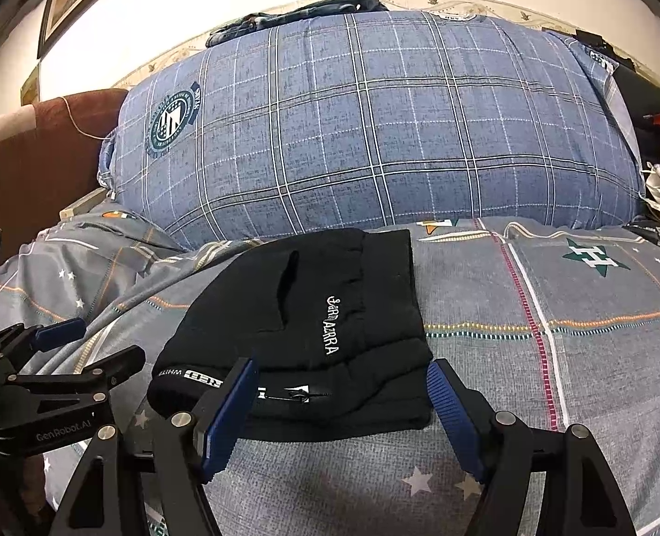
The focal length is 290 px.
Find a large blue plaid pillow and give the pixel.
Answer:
(371,139)

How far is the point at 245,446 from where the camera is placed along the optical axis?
0.150 m

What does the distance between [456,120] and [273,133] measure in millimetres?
308

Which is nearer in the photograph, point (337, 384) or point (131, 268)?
point (337, 384)

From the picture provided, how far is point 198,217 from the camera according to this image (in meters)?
0.495

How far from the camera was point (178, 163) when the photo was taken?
47.9 cm

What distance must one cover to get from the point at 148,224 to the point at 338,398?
542 millimetres

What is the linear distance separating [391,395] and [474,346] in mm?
82

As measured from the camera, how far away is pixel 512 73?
1.154 ft

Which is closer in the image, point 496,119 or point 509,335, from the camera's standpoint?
point 509,335

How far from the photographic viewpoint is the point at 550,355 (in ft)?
0.513

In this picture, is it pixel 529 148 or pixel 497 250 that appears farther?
pixel 529 148

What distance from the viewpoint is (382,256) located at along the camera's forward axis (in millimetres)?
226

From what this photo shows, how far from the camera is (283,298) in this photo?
208mm

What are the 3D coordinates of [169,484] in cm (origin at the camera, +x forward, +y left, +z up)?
(4.3, 3.8, -4.8)

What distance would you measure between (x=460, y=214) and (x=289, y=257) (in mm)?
334

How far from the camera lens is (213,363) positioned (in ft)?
0.523

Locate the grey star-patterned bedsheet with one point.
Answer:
[588,338]

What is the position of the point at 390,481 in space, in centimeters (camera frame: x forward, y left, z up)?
(12.0, -3.2, -11.6)
